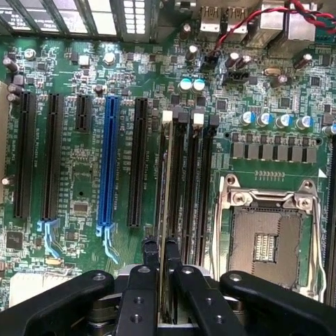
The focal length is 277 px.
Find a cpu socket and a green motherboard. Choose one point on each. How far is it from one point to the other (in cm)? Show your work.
Cpu socket: at (267, 238), depth ~ 19.6 cm
Green motherboard: at (83, 176), depth ~ 20.1 cm
Gap across the image ~ 14.1 cm
Depth gap = 20.1 - 19.6 = 0.5 cm
Distance = sqrt(gap across the image**2 + depth gap**2) = sqrt(14.1**2 + 0.5**2) = 14.1 cm
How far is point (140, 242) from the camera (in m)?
0.200
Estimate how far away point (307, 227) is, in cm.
19.7
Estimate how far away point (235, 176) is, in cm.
19.8
